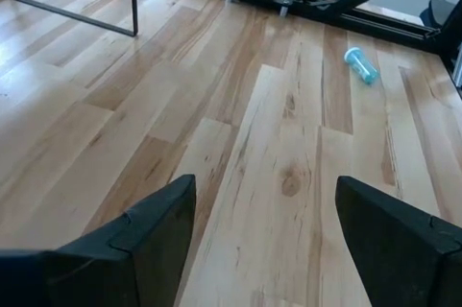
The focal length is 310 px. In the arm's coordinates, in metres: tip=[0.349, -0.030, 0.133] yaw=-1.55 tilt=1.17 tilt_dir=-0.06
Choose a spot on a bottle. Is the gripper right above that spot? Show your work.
Bottle: pixel (355, 59)
Where the gripper would land: below the image
Offset right in the image ≈ 0.188 m
Offset up in the image ≈ 0.368 m
Image right, in the arm's axes = (cos(yaw), sin(yaw)) = (cos(-1.55), sin(-1.55)) = (0.021, -1.000)
Image up, in the arm's axes = (-sin(yaw), cos(yaw)) = (1.000, 0.021)
Move = offset right × image right + offset up × image up = 0.188 × (0.021, -1.000) + 0.368 × (1.000, 0.021) = (0.372, -0.180) m
Goal = tip + move = (0.349, -0.030) + (0.372, -0.180) = (0.721, -0.210) m
Length of the move = √(0.372² + (-0.180)²) = 0.413 m
Lined up (within 0.02 m)? 0.413 ≥ 0.02, so no
